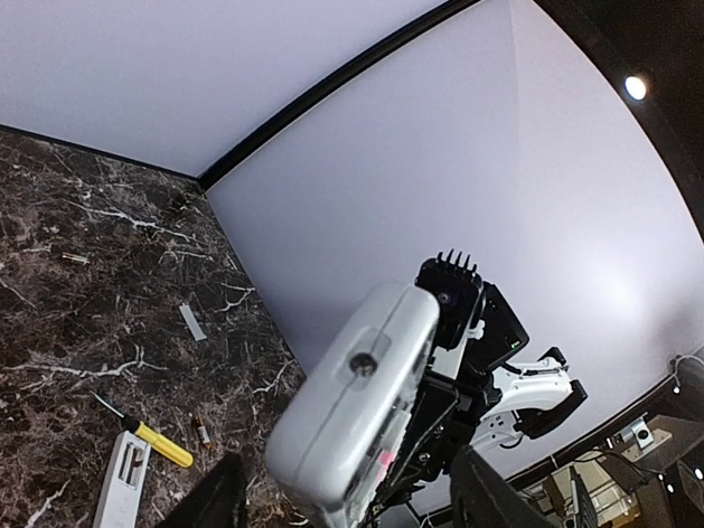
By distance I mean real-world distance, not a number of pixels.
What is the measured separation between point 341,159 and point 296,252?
0.774ft

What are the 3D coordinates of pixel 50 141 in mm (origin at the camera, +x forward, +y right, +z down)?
(446, -465, -192)

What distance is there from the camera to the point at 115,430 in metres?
0.33

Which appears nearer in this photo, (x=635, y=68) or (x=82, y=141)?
(x=82, y=141)

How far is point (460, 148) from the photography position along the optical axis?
780mm

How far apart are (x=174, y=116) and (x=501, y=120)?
677mm

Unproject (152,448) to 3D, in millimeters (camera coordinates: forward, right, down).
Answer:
(353, -220, 205)

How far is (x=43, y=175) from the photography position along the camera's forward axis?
1.330ft

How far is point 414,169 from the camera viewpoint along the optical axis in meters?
0.81

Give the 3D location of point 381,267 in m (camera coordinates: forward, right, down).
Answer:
(0.824, 0.062, 0.008)

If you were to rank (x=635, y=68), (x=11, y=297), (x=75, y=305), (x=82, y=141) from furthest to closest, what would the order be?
(x=635, y=68)
(x=82, y=141)
(x=75, y=305)
(x=11, y=297)

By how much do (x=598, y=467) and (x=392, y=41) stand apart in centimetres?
111.3

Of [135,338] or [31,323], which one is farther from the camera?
[135,338]

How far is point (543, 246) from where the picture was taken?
2.415ft

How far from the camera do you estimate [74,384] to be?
1.034 feet

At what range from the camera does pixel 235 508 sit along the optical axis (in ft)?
0.21

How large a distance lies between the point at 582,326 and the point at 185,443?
765 millimetres

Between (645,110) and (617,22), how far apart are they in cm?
64.6

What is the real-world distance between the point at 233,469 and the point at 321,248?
0.79 meters

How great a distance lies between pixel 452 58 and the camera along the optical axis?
0.78 meters

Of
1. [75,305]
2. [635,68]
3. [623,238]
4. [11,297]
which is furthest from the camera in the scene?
[635,68]

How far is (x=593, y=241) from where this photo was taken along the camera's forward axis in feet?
2.31
